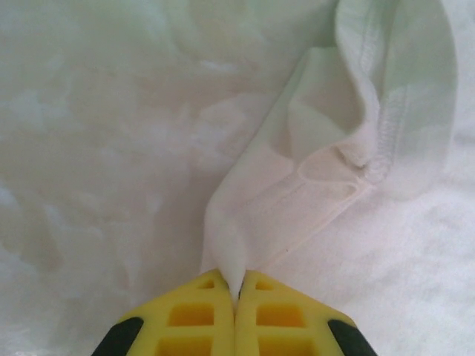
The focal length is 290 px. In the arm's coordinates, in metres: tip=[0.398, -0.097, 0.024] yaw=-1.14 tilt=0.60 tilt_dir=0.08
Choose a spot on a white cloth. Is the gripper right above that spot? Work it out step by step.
White cloth: at (245, 222)
Going straight down, the gripper lands at: (228, 279)
Error right in the picture ≈ 0.005 m
Error up in the picture ≈ 0.021 m
Picture right, in the arm's axes = (cos(yaw), sin(yaw)) = (cos(-1.14), sin(-1.14)) = (0.418, -0.909)
Picture up, in the arm's axes = (-sin(yaw), cos(yaw)) = (0.909, 0.418)
Move = error right · picture right + error up · picture up = 0.005 · (0.418, -0.909) + 0.021 · (0.909, 0.418) = (0.021, 0.004) m
New position = tip + move = (0.398, -0.097) + (0.021, 0.004) = (0.419, -0.093) m
Distance to move = √(0.021² + 0.004²) = 0.021 m
Lined up (within 0.02 m)? 0.021 ≥ 0.02, so no
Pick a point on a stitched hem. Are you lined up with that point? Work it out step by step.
Stitched hem: at (389, 132)
Going straight down, the gripper lands at: (228, 279)
Error right in the picture ≈ 0.062 m
Error up in the picture ≈ 0.055 m
Picture right, in the arm's axes = (cos(yaw), sin(yaw)) = (cos(-1.14), sin(-1.14)) = (0.418, -0.909)
Picture up, in the arm's axes = (-sin(yaw), cos(yaw)) = (0.909, 0.418)
Move = error right · picture right + error up · picture up = 0.062 · (0.418, -0.909) + 0.055 · (0.909, 0.418) = (0.076, -0.033) m
New position = tip + move = (0.398, -0.097) + (0.076, -0.033) = (0.474, -0.130) m
Distance to move = √(0.076² + (-0.033)²) = 0.083 m
Lined up (within 0.02 m)? 0.083 ≥ 0.02, so no
